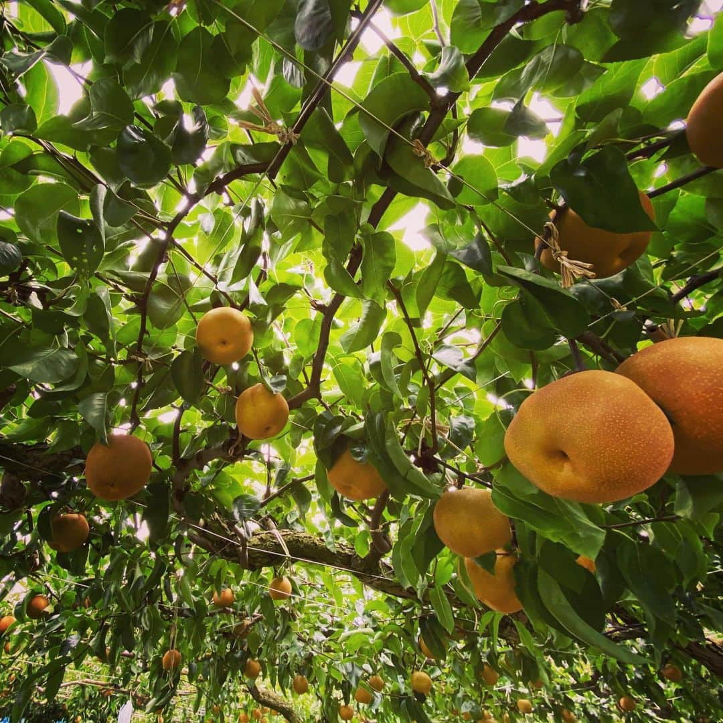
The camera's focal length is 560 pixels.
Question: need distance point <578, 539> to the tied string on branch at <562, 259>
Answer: 245mm

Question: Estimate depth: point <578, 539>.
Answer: 487mm

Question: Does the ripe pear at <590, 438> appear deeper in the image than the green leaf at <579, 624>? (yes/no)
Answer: no

